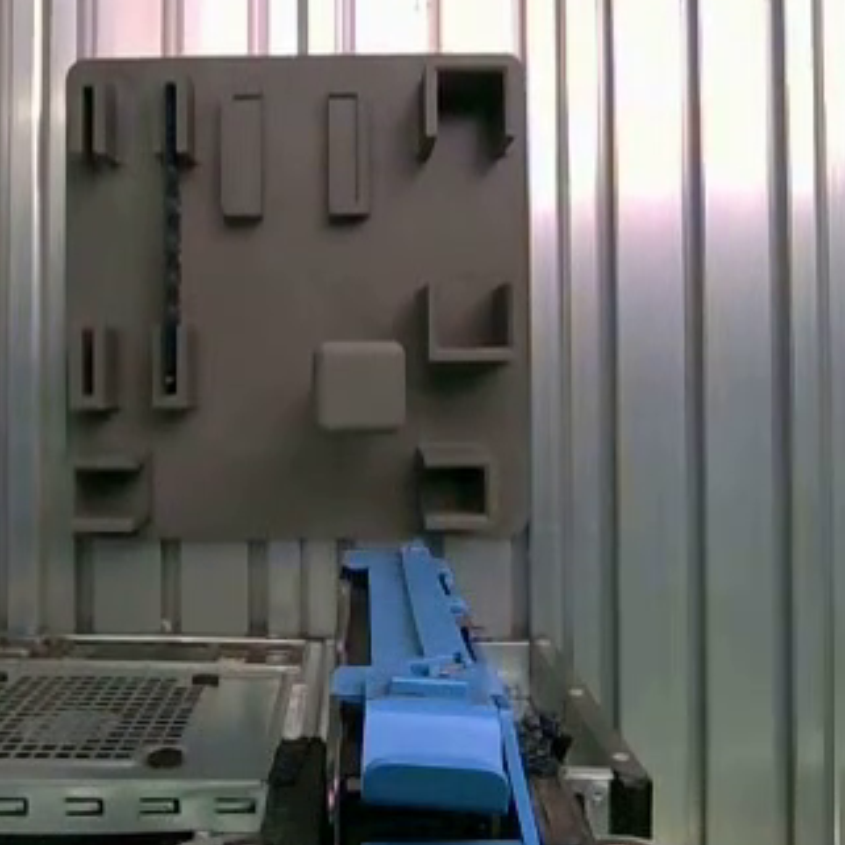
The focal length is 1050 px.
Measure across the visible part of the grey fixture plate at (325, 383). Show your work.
Real size ≈ 21.3 cm
Edge pixels: (297, 59), (297, 535)
Size in pixels = 535 − 59 = 476 px
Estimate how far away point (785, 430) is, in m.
0.47
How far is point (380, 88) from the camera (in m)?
0.46
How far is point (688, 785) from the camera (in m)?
0.47
